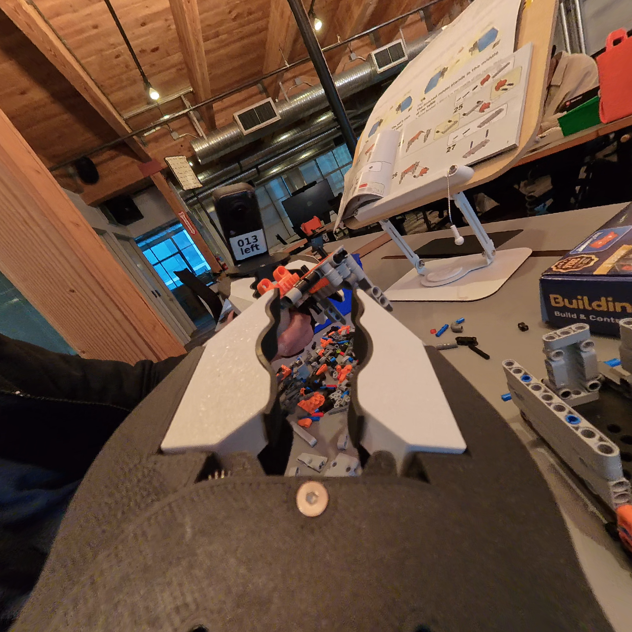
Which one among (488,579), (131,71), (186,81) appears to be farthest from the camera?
(186,81)

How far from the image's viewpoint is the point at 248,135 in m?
4.536

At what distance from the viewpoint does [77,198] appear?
4280mm

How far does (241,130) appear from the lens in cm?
429.7

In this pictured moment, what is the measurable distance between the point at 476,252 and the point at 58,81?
15.042 feet

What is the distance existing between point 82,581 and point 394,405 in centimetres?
6.7

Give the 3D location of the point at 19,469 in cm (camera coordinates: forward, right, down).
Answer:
(24.3, -27.1, 14.0)

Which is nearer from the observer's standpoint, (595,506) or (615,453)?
(615,453)

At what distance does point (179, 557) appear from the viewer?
0.042 m

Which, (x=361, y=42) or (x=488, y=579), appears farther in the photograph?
(x=361, y=42)

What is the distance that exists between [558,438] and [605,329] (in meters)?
0.163

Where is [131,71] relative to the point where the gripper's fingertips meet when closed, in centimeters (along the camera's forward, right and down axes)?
(308.3, -224.8, -296.3)

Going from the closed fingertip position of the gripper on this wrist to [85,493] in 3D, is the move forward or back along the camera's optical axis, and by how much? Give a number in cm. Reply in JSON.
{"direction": "back", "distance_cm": 9.9}

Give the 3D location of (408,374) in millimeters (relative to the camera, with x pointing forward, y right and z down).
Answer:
(81, 28, 18)

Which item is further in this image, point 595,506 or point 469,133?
point 469,133

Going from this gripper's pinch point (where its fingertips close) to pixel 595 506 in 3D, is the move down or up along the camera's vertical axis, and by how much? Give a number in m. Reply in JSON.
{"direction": "down", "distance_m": 0.121}

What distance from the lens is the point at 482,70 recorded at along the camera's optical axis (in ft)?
1.142

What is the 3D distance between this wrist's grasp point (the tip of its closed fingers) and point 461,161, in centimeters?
32.2

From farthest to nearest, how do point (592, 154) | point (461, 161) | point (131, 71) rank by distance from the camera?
1. point (131, 71)
2. point (592, 154)
3. point (461, 161)

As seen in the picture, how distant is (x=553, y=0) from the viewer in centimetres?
29.4

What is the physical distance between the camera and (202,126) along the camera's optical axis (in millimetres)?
4751

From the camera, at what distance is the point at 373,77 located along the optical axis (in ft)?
15.468

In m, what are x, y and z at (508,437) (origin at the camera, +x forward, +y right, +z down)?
(0.064, 0.047, 0.030)

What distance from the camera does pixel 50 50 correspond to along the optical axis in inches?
85.48

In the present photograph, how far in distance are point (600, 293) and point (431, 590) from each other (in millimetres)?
288

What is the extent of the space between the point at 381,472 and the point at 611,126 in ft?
6.047

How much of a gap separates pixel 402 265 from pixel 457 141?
34.5cm
